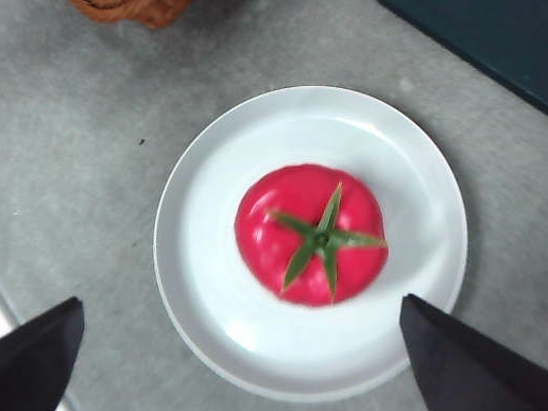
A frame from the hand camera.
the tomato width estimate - 0.075 m
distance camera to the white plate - 0.282 m
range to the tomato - 0.236 m
